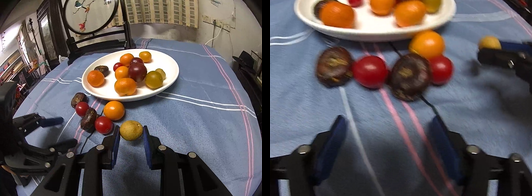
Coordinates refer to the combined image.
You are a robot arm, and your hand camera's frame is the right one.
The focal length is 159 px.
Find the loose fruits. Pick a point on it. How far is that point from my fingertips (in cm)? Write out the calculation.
Where the fingertips would meet: at (387, 119), depth ~ 13.1 cm
Loose fruits: at (370, 71), depth ~ 13.6 cm
Ahead = object depth - fingertip depth = 13.6 - 13.1 = 0.5 cm
Right of the fingertips ~ -1.5 cm
Down from the fingertips ~ -4.1 cm
Straight-line distance = sqrt(ahead**2 + right**2 + down**2) = sqrt(0.5**2 + (-1.5)**2 + (-4.1)**2) = 4.4 cm
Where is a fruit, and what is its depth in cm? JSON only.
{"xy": [489, 43], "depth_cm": 13.2}
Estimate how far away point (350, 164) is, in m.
0.108
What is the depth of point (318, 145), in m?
0.077
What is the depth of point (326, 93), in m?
0.144
